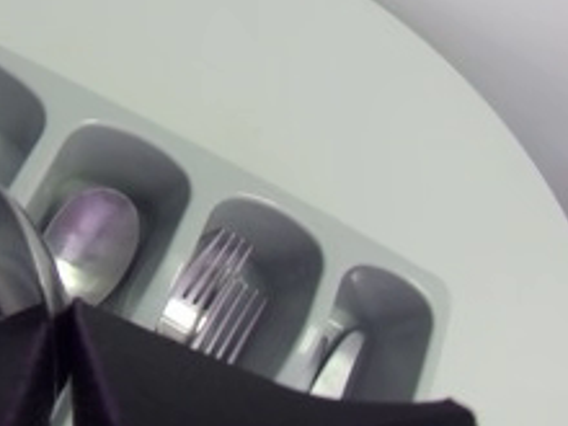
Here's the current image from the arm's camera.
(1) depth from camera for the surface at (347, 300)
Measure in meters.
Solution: approx. 0.295m
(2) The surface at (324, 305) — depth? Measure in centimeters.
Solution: approx. 24.7cm
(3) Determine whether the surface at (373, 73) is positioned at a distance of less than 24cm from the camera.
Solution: nope
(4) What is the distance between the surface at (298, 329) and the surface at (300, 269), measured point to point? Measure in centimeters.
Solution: approx. 2.9cm
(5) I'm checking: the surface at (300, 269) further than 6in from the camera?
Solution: yep
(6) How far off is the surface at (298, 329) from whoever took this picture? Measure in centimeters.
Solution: approx. 24.3cm
